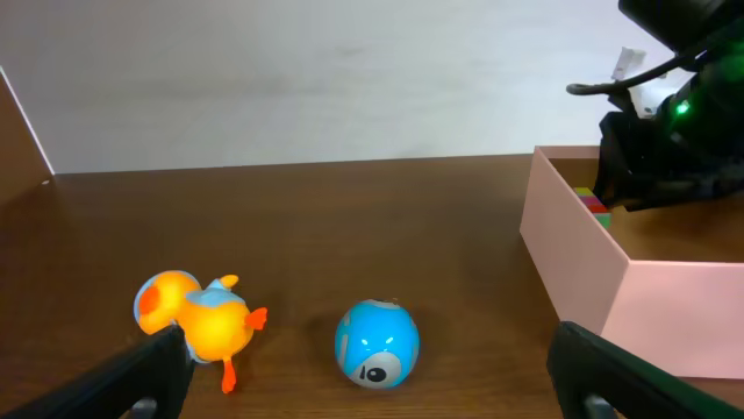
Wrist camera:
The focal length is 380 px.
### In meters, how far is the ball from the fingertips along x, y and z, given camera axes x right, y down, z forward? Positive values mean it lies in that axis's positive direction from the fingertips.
[0.003, 0.044, 0.149]

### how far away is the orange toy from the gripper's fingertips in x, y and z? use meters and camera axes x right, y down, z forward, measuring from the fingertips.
[-0.117, 0.041, 0.177]

